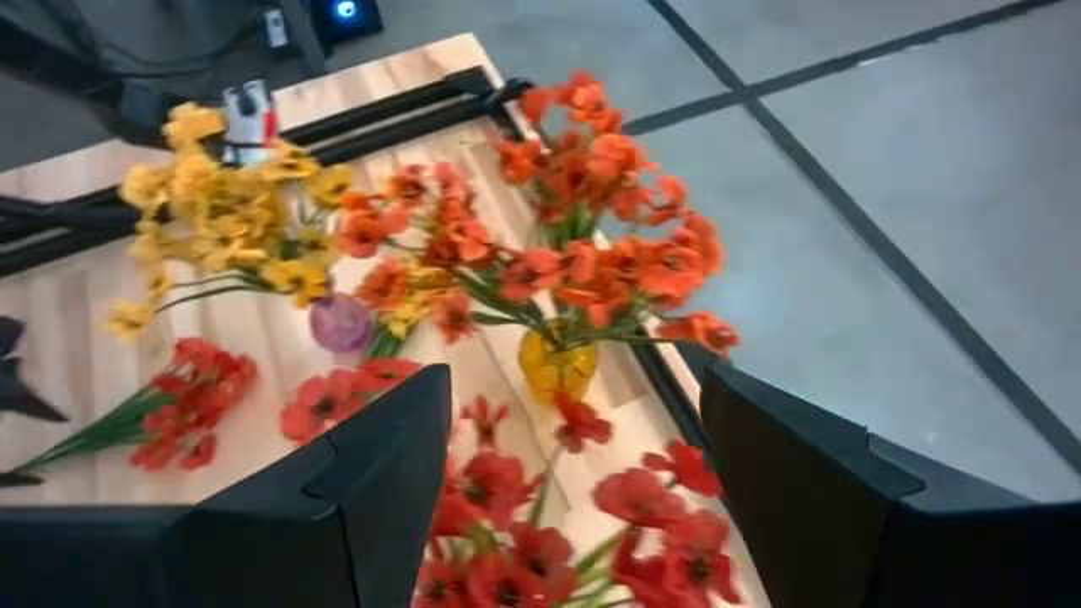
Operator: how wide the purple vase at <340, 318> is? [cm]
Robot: About 6.1 centimetres.
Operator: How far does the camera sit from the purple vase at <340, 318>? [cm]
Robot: Estimated at 53.7 centimetres.
